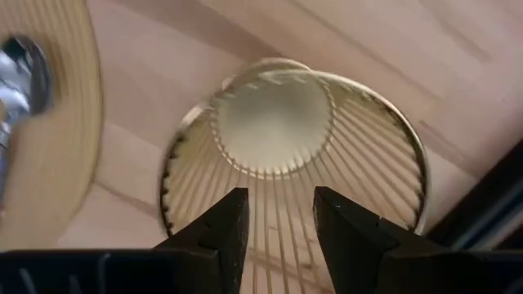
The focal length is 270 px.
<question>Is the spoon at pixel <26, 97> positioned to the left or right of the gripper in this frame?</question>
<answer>left</answer>
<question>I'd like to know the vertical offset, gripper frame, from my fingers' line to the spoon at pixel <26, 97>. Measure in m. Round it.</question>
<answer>up by 0.03 m</answer>
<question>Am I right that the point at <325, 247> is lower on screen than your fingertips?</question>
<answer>yes</answer>
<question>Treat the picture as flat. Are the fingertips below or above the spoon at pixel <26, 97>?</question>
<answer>below</answer>
